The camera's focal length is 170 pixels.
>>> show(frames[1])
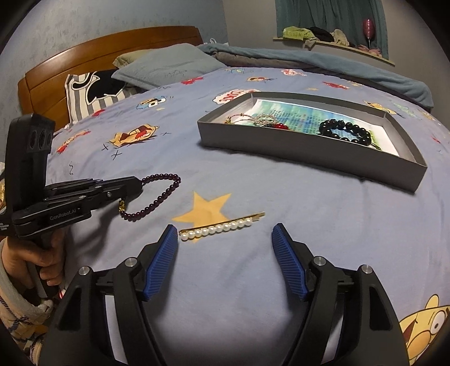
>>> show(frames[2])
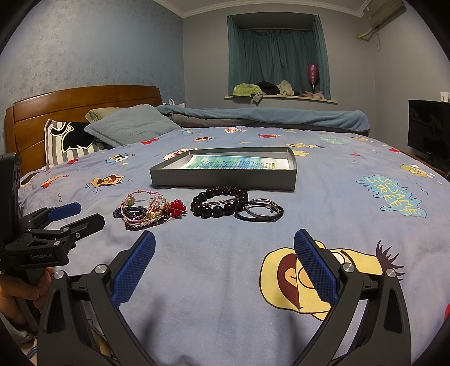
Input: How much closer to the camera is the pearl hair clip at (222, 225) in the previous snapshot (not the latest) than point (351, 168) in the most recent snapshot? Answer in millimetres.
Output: 220mm
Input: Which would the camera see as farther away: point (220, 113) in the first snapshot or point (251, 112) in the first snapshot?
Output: Point (251, 112) in the first snapshot
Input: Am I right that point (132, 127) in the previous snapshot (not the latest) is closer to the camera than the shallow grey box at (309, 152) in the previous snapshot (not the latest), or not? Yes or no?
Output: No
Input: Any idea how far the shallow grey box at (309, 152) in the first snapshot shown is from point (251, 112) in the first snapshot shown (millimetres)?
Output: Approx. 181mm
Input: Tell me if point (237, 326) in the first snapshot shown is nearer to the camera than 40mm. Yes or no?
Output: No
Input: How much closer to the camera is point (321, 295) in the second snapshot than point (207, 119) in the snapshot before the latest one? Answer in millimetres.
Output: 173mm
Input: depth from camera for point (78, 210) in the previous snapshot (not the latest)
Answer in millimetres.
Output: Approx. 102mm
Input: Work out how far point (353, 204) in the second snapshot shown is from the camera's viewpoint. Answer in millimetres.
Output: Approx. 207mm
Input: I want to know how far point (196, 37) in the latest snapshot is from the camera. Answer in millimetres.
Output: Approx. 1992mm
